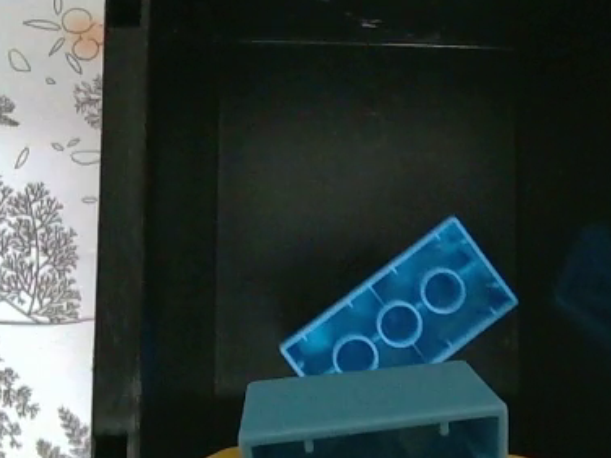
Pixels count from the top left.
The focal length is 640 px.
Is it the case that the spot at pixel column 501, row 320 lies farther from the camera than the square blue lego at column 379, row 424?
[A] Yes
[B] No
A
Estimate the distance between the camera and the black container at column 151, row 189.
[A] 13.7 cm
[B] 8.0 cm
A
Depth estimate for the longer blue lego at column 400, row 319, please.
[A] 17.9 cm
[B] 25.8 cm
A
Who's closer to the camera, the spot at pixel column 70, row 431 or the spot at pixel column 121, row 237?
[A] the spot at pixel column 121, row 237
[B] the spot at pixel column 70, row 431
A
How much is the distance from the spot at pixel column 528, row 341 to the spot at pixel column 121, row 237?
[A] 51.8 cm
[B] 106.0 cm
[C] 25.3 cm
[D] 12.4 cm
D
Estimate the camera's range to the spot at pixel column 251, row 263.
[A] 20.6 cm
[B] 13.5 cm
A
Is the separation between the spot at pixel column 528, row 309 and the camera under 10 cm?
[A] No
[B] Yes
A
